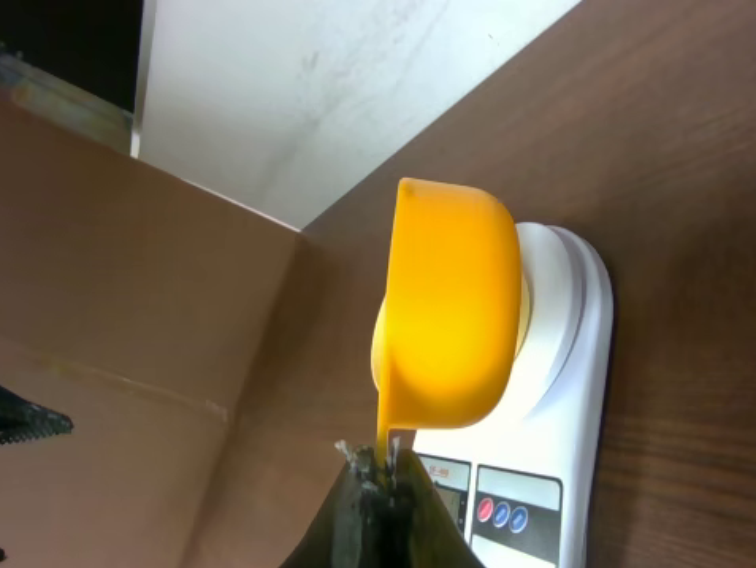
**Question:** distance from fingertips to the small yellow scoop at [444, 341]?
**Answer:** 2.7 centimetres away.

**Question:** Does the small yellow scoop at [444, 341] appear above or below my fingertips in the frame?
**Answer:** The small yellow scoop at [444, 341] appears above the fingertips in the frame.

